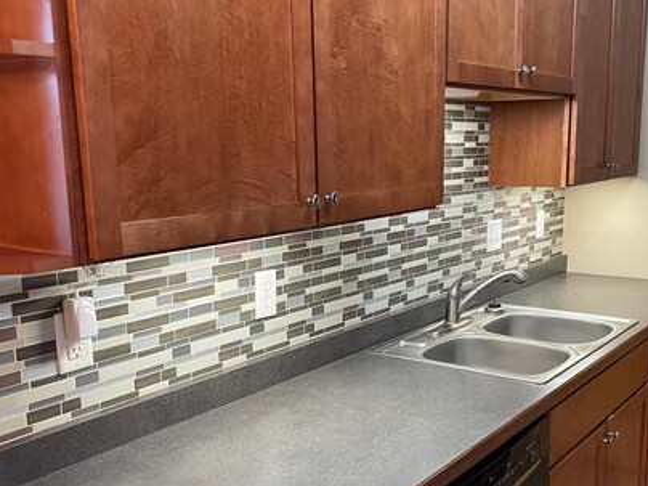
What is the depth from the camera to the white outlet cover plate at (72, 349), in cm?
146.0
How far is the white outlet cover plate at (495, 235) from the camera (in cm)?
289.6
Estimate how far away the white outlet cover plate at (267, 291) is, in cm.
190.1
